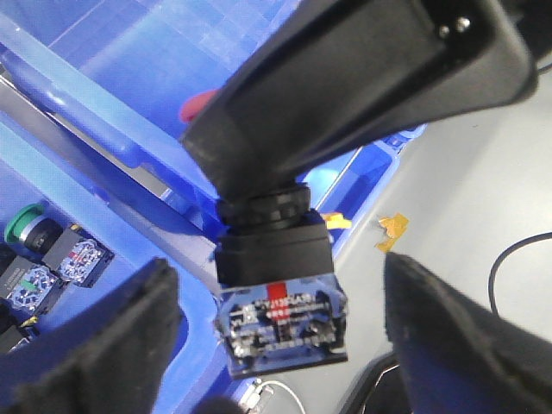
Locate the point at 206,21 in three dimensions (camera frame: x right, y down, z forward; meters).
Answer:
(-0.076, -0.181, 0.461)

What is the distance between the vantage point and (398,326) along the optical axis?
4.12 inches

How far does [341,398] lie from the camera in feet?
3.25

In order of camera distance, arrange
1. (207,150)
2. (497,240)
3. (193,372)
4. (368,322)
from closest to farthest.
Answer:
(207,150)
(193,372)
(368,322)
(497,240)

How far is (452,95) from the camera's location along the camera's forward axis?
0.09 m

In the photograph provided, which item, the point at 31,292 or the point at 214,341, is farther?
the point at 31,292

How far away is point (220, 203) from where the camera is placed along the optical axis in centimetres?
11.2

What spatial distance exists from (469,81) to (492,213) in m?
1.31

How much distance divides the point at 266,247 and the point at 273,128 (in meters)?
0.03

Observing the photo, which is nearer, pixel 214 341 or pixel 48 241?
pixel 214 341

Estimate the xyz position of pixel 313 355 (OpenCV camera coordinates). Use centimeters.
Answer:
(0.9, 4.3, 10.8)

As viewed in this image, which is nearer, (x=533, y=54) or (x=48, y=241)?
(x=533, y=54)

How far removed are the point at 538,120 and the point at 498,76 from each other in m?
1.51

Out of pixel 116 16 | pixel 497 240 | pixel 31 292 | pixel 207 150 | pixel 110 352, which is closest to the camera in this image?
pixel 110 352

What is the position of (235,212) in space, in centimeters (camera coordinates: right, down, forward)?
(-1.1, 0.6, 10.8)

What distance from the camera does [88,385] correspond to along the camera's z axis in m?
0.07

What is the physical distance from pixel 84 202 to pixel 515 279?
1.26m

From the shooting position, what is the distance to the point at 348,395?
38.35 inches

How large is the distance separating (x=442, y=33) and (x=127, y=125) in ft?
0.62

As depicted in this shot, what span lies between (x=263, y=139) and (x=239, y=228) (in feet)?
0.09

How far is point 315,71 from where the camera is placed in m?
0.09

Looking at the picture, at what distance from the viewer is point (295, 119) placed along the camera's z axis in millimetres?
94

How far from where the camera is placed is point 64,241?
0.34m
